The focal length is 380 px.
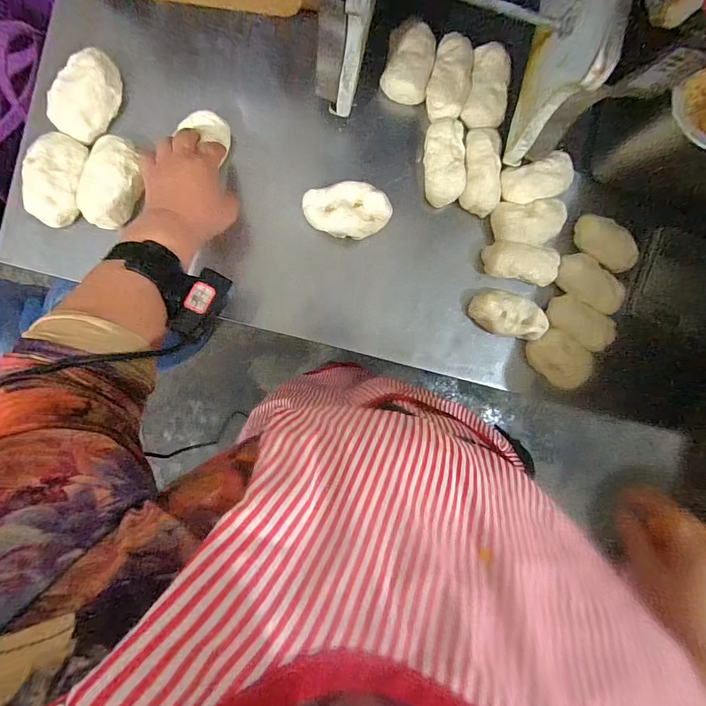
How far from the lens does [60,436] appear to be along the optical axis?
0.214 metres

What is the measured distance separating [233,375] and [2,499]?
1130mm

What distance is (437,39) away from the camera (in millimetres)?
462

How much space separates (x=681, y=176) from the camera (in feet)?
1.631

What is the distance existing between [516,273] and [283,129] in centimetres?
34.7

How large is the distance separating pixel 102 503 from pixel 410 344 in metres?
0.394

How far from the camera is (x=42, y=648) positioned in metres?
0.118

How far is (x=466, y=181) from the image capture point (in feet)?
1.551

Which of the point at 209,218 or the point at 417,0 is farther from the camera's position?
the point at 417,0

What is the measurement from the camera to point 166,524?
6.54 inches

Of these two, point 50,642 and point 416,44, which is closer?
point 50,642

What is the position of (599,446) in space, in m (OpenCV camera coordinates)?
(0.813, 0.309, 1.245)

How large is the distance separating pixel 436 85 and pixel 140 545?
540 millimetres

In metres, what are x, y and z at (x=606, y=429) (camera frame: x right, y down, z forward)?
(0.812, 0.245, 1.208)

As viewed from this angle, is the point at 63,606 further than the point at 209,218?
No

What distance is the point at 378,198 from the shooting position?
0.453 m

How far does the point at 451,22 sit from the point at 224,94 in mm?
286

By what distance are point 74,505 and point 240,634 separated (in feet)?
0.334

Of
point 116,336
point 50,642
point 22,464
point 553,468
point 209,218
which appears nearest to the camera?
point 50,642

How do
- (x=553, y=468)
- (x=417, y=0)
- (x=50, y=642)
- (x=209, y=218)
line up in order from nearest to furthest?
(x=50, y=642) → (x=209, y=218) → (x=417, y=0) → (x=553, y=468)

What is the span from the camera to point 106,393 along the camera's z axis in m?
0.288

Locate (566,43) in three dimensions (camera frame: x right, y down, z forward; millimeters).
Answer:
(210, -305, 373)

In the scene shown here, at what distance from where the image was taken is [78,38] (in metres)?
0.439
